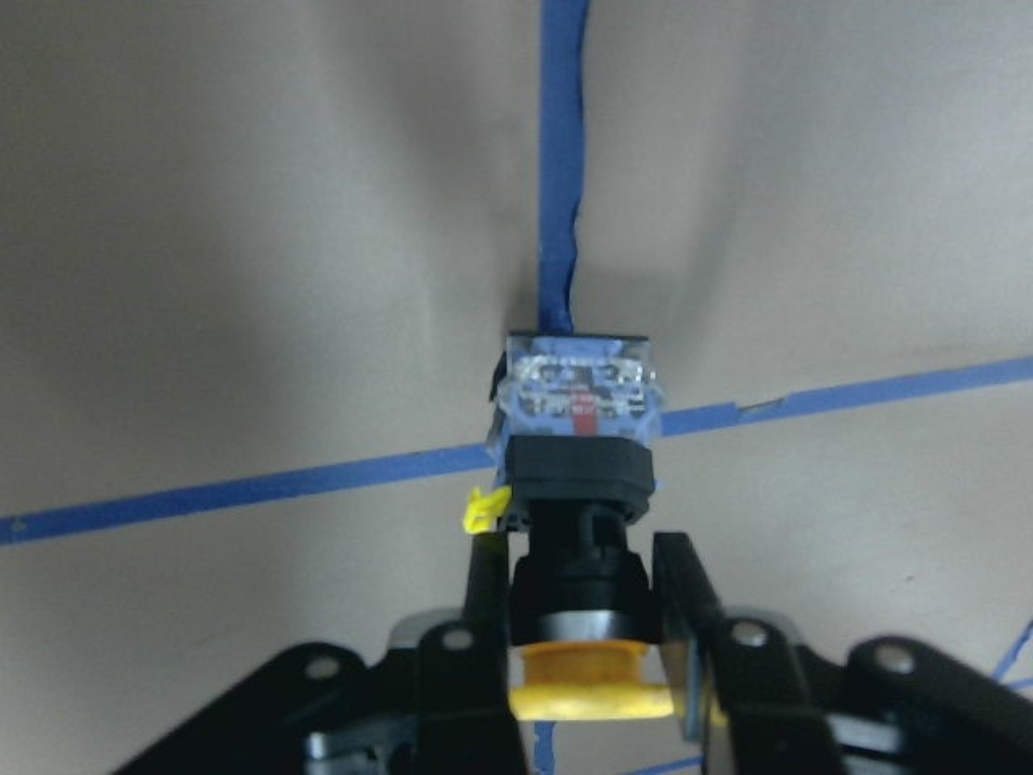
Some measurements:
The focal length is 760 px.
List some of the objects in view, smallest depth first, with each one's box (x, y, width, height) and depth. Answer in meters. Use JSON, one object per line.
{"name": "blue tape", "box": [537, 0, 52, 334], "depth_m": 0.141}
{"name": "blue tape", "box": [0, 357, 1033, 189], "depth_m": 0.196}

